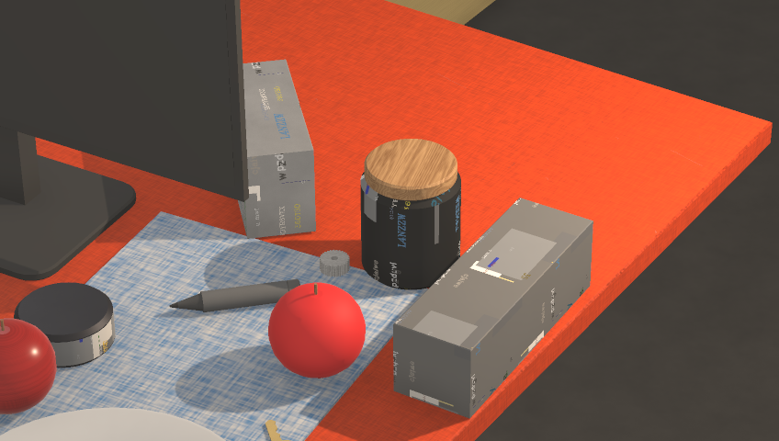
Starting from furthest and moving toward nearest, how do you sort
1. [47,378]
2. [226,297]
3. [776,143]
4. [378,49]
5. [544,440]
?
[776,143] → [544,440] → [378,49] → [226,297] → [47,378]

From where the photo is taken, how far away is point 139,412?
2.007 m

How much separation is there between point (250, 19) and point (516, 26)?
4.441 feet

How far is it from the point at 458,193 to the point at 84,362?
35.8cm

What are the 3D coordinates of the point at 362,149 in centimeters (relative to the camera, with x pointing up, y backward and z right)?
(6.9, -238.4, -2.6)

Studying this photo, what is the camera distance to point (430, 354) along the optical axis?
2.021 m

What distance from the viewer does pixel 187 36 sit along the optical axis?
2063 mm

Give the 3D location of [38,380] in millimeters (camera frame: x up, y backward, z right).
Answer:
(-131, -2007, -288)

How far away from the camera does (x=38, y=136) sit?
7.275 feet

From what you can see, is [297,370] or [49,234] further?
[49,234]

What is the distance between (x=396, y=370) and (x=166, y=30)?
1.137 feet

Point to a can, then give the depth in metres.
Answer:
[71,321], 2.089 metres

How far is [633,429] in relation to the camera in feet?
10.023

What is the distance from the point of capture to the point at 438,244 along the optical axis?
2158 millimetres

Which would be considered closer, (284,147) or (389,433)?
(389,433)

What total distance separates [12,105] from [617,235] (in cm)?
56.5

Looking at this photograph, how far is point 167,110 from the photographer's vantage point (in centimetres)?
211.9

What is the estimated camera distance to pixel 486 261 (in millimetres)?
2100
